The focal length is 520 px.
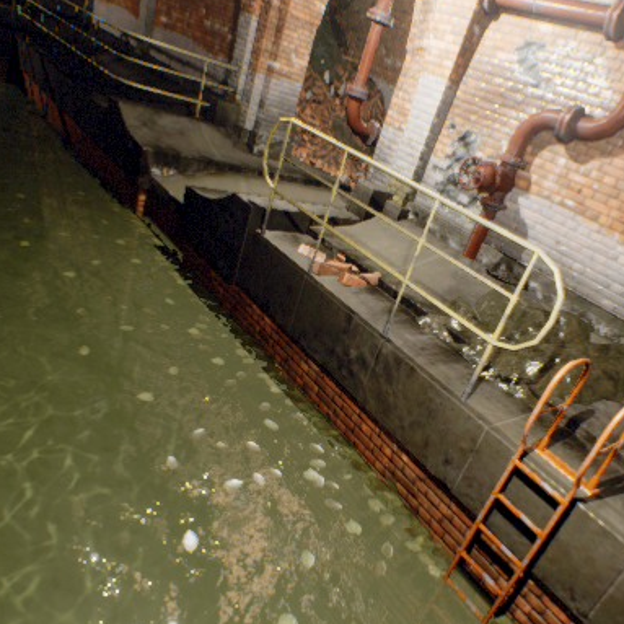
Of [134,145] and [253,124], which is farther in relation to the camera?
[253,124]

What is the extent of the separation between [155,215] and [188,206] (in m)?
1.82

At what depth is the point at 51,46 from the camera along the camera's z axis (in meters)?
15.0

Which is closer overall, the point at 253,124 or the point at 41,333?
the point at 253,124

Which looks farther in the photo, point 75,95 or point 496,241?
point 75,95

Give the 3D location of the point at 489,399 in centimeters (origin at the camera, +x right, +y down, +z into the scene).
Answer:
(149, 74, 416)

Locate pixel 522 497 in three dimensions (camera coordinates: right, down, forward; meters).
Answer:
(1.52, 1.34, 3.53)

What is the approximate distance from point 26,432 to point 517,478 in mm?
8549

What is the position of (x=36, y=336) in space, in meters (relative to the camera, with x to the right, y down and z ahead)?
(-5.58, 0.55, 11.49)

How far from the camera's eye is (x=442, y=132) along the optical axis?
687 centimetres

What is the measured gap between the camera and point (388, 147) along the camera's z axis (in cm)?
751

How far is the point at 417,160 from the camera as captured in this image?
697cm

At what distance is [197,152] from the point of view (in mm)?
9459

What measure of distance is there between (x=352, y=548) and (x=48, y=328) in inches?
357

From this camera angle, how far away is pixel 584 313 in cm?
528

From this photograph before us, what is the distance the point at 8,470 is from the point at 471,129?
8503mm

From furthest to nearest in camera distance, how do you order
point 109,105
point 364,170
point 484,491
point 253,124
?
point 364,170 > point 253,124 > point 109,105 > point 484,491

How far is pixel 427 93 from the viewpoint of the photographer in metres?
6.80

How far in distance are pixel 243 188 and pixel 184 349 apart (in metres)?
2.86

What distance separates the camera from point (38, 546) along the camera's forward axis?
7.54 m

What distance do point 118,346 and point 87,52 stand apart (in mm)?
9070

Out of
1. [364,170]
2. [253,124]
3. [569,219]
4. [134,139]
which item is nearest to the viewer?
[569,219]

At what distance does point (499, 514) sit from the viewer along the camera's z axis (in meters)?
3.68
